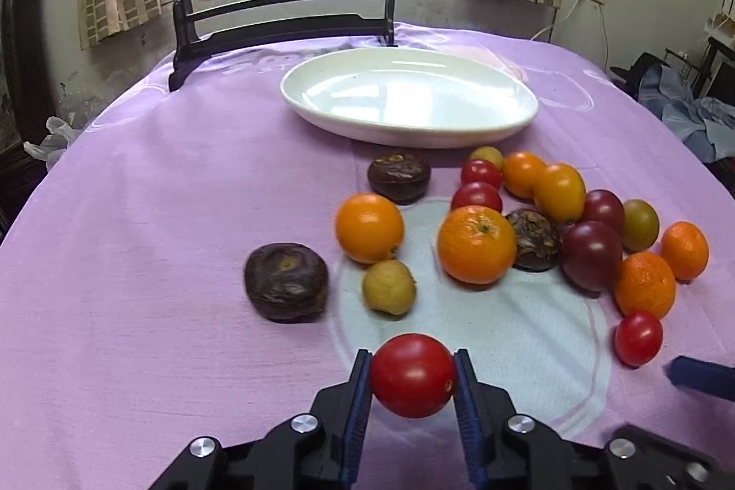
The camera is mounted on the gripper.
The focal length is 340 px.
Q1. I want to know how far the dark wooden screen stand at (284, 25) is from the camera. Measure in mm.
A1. 400 mm

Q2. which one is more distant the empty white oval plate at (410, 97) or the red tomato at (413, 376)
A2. the empty white oval plate

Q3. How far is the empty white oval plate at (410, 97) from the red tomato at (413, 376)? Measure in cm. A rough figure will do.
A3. 31 cm

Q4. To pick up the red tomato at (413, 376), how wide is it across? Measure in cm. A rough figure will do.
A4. 3 cm

